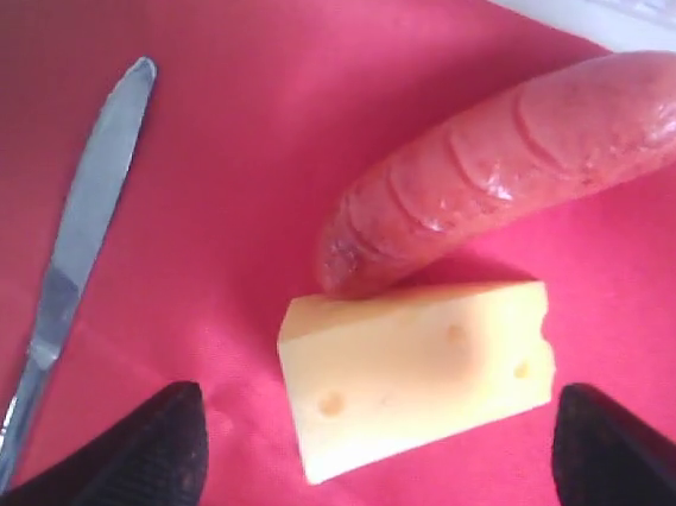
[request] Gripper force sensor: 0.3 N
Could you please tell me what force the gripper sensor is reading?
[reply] The gripper force sensor is reading 0.3 N.
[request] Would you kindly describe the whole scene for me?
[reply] A reddish sausage and a pale yellow wedge of cheese with small holes lie touching each other on a red surface. A silver knife lies to the left, and part of a white object shows at the top right. Two dark, blurry gripper fingers are visible near the bottom corners.
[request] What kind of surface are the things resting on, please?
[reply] A plain red surface.
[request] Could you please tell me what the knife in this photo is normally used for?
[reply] A knife like this is normally used for cutting or spreading food.
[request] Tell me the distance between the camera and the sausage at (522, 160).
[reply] approximately 124 millimeters
